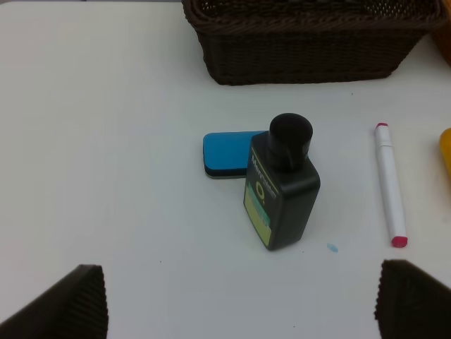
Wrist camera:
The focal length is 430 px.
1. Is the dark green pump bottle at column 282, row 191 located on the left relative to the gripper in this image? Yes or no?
No.
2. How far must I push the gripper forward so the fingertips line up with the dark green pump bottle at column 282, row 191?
I'd say 189 mm.
